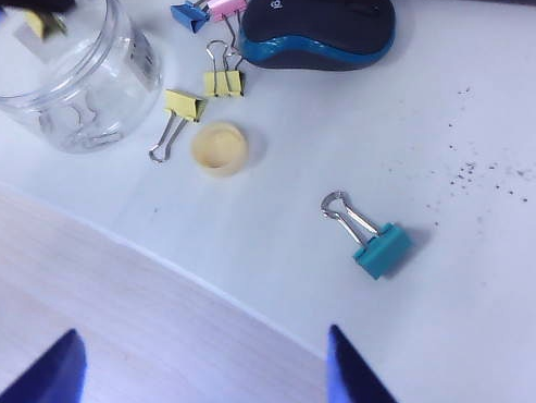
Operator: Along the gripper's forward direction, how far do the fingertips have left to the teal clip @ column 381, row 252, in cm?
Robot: Around 11.3 cm forward.
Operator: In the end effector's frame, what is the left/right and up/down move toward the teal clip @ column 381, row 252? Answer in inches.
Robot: It's 2.6 in right and 3.4 in down in the gripper's frame.
